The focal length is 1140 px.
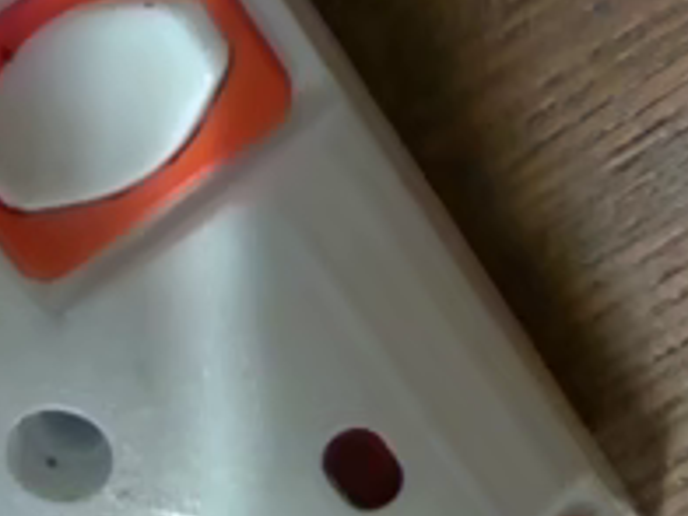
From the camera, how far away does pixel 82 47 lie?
0.070 m

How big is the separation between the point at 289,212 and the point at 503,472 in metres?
0.026

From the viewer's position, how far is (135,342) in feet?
0.249

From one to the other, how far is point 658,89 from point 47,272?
0.053 meters

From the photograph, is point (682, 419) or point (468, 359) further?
point (682, 419)

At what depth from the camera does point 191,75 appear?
7.3cm

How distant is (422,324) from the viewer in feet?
0.266

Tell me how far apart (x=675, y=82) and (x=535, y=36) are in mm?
13

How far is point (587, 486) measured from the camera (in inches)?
3.51

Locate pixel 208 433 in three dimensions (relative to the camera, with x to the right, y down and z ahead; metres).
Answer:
(-0.009, 0.012, 0.079)

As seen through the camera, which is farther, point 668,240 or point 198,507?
point 668,240

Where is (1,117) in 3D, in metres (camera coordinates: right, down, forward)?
(-0.022, -0.009, 0.071)

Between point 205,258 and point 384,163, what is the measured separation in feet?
0.048

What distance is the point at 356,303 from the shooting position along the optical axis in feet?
0.258

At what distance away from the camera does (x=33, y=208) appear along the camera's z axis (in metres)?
0.073

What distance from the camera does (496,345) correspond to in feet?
0.277

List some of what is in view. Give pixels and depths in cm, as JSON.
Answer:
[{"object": "socket", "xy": [173, 489], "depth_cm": 8.0}]
